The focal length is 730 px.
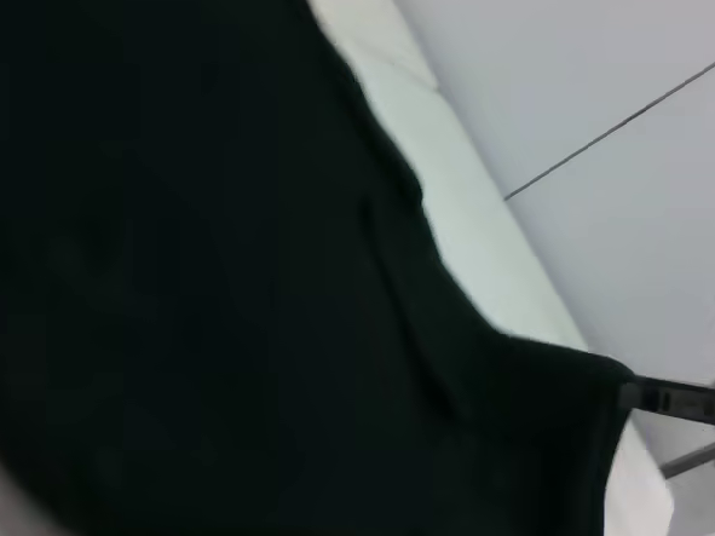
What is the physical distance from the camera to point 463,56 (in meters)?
0.992

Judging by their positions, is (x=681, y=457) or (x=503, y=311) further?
(x=681, y=457)

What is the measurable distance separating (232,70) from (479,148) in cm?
57.0

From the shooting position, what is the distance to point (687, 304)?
2.890 ft

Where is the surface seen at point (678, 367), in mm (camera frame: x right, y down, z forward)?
(381, 118, 887)

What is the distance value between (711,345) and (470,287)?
0.395m

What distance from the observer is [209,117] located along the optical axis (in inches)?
16.16

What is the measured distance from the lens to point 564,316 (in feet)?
2.847

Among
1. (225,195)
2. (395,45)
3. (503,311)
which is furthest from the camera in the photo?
(395,45)

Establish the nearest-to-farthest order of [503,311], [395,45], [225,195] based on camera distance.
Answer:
1. [225,195]
2. [503,311]
3. [395,45]

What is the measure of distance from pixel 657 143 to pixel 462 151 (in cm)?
23.0

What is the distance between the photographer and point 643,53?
0.891 meters

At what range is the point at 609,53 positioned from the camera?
0.909m

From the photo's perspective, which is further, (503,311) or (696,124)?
(696,124)

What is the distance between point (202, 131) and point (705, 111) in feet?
2.225

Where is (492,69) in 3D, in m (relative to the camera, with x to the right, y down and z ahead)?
(0.177, -0.260, 0.975)

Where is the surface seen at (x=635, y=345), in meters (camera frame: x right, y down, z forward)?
(0.338, 0.095, 0.907)

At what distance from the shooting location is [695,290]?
2.876ft

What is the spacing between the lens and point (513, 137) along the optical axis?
965 mm

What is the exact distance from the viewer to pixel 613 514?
0.629 meters

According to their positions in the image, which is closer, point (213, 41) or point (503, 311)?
point (213, 41)

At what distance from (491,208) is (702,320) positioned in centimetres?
28.0

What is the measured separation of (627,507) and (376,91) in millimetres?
450
